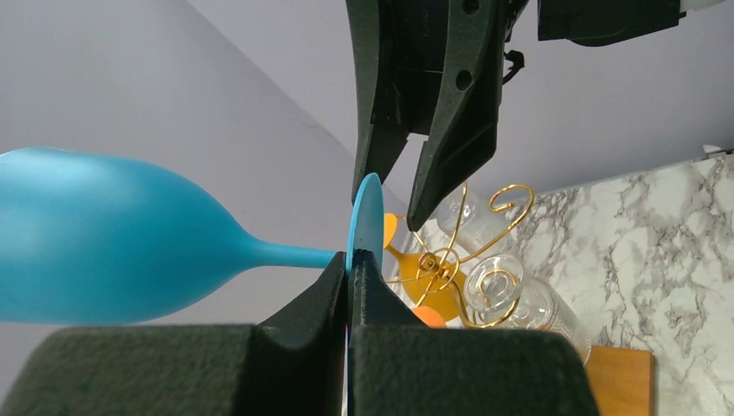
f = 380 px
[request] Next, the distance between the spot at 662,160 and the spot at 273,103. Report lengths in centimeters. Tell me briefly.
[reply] I get 80.5 cm.
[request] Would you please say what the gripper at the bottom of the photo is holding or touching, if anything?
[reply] The gripper appears to be holding a blue utensil-like object between its dark fingers.
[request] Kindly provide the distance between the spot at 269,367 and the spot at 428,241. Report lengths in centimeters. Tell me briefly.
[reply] Around 96.6 cm.
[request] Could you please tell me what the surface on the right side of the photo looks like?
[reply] White marble with grey veining
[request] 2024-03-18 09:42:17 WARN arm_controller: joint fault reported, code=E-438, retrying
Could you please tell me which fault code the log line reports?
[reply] E-438
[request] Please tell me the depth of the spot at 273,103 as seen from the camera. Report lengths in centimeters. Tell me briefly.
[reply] That's 86.8 cm.
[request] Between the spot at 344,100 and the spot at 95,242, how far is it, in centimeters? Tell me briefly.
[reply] About 77.3 cm apart.
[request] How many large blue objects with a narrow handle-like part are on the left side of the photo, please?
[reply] There is one large blue object on the left side.
